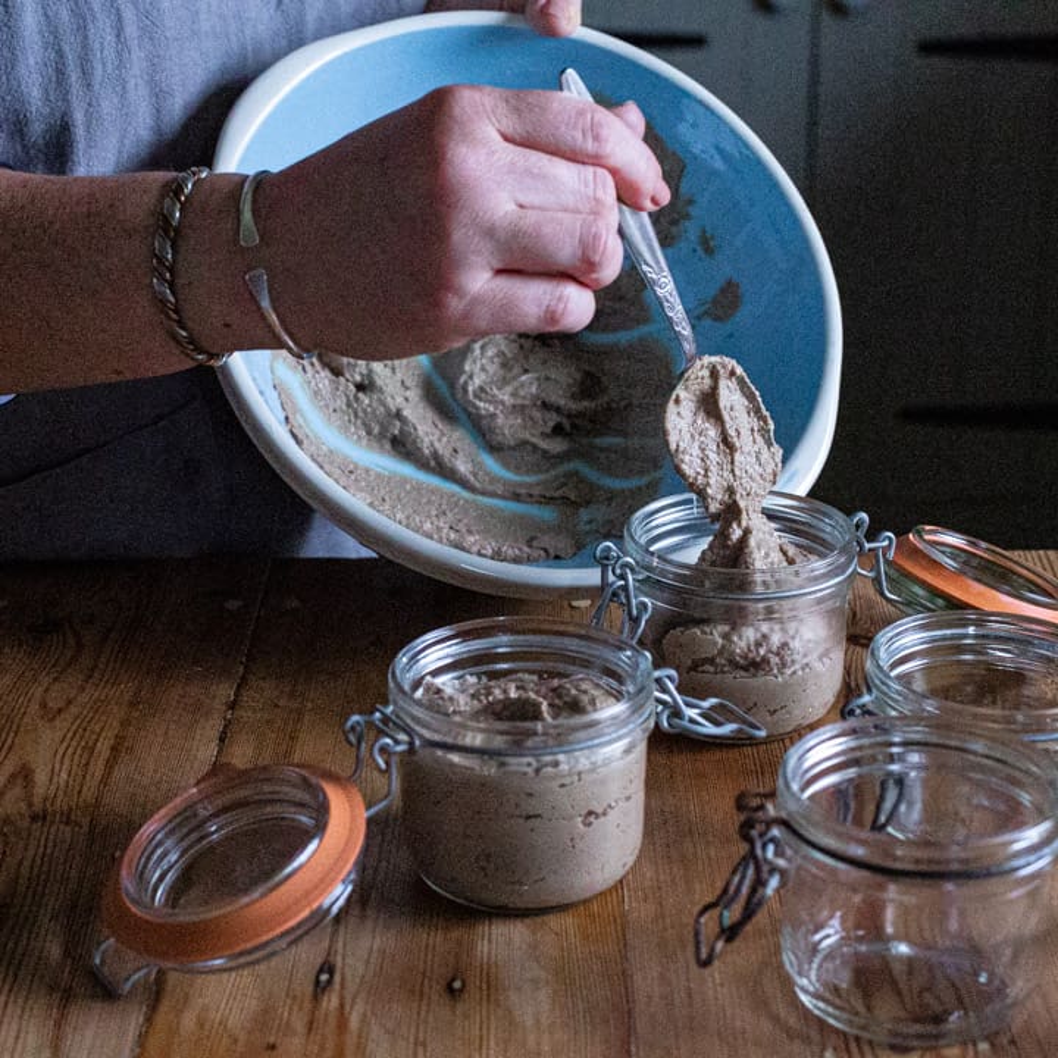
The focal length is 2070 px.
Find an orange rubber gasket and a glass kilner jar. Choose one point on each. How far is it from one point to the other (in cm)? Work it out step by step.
Orange rubber gasket: at (254, 913), depth ≈ 59.3 cm
Glass kilner jar: at (517, 758), depth ≈ 63.3 cm
Gap across the image ≈ 8.5 cm
Depth gap = 63.3 - 59.3 = 4.0 cm
Total distance = √(gap across the image² + depth gap²) = √(8.5² + 4.0²) = 9.4 cm
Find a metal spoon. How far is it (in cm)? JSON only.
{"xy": [644, 249], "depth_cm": 82.7}
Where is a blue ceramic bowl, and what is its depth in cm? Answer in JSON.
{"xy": [717, 207], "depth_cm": 90.7}
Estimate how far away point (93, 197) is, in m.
0.714
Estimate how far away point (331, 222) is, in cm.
69.2
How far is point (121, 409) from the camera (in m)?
0.883
